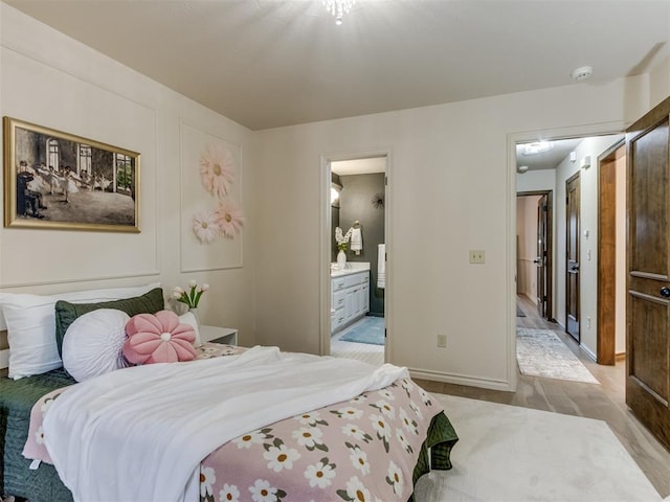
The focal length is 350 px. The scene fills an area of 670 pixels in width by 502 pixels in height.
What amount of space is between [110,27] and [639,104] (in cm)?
363

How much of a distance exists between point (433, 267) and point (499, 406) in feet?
3.99

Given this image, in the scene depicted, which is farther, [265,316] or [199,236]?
[265,316]

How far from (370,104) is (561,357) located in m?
3.37

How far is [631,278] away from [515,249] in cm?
79

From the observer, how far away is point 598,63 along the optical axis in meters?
2.40

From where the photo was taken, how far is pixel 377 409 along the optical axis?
145 cm

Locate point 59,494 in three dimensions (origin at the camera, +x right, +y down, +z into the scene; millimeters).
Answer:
(-1166, 1029, 1466)

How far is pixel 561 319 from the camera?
5.21m

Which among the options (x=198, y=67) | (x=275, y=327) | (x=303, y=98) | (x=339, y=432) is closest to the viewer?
(x=339, y=432)

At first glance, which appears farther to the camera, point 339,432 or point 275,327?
point 275,327

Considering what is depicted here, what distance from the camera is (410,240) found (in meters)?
3.25

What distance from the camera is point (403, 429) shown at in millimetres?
1479

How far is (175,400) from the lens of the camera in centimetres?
144

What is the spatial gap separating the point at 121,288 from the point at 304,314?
5.84 ft

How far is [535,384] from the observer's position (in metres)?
3.08

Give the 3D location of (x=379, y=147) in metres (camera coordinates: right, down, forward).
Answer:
(0.43, -0.99, 3.35)

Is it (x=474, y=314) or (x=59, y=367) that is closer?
(x=59, y=367)

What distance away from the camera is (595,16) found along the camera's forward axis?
1912 mm

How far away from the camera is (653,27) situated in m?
2.00

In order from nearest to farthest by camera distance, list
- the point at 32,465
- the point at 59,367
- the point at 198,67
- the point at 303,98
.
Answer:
the point at 32,465
the point at 59,367
the point at 198,67
the point at 303,98

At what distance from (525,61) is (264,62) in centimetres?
180

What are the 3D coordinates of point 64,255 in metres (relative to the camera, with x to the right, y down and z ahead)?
(-1.65, 0.03, 2.12)
